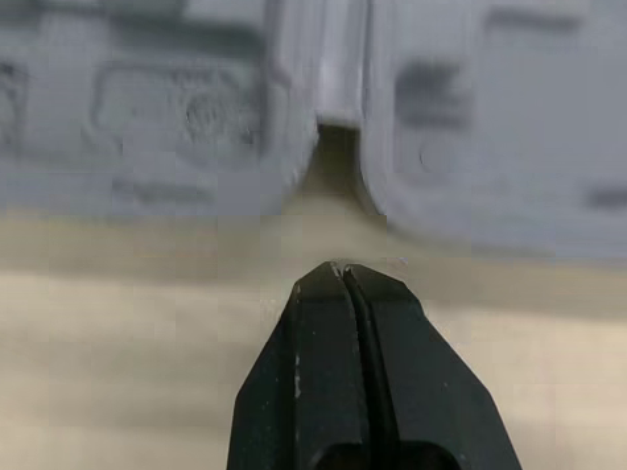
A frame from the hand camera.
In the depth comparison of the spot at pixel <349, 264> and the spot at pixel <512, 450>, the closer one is the spot at pixel <512, 450>.
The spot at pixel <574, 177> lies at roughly 10.0cm from the camera.
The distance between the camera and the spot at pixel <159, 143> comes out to 9.1cm.
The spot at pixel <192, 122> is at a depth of 9.2cm.
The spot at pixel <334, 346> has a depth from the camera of 6.9cm.
